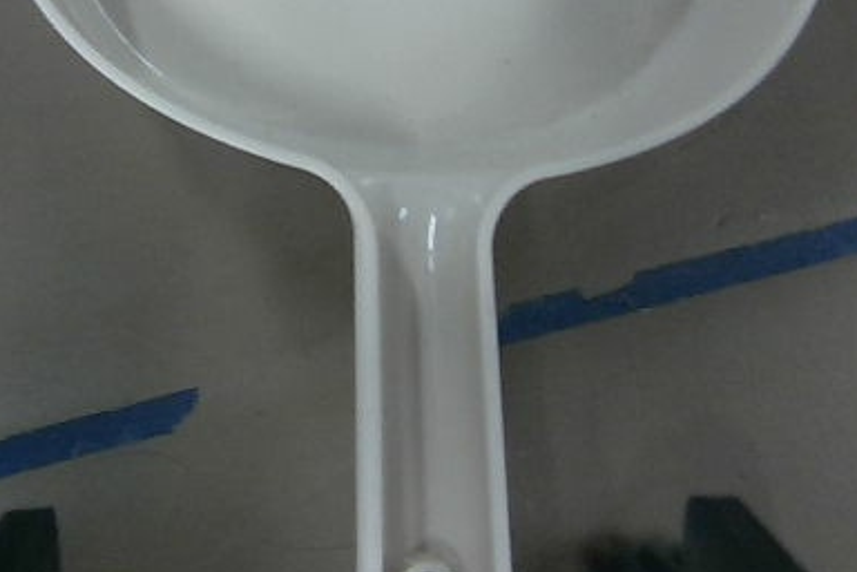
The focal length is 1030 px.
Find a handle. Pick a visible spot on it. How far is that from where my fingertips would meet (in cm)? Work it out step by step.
Where the fingertips would meet: pixel (365, 529), depth ≈ 16.0 cm
Handle: pixel (436, 546), depth ≈ 20.8 cm
Ahead = object depth − fingertip depth = 20.8 − 16.0 = 4.8 cm
Right of the fingertips ≈ 1.8 cm
Down from the fingertips ≈ 2.0 cm
Total distance = √(ahead² + right² + down²) = √(4.8² + 1.8² + 2.0²) = 5.5 cm
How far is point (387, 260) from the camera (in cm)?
22.2
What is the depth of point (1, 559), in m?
0.129
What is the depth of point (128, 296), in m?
0.289
